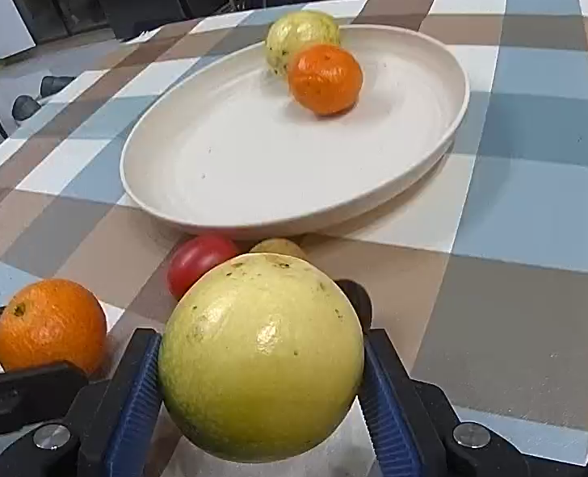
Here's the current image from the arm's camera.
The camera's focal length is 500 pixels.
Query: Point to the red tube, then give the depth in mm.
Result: No red tube visible.
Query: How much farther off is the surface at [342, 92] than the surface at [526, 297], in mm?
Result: 108 millimetres.
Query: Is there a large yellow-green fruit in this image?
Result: Yes.
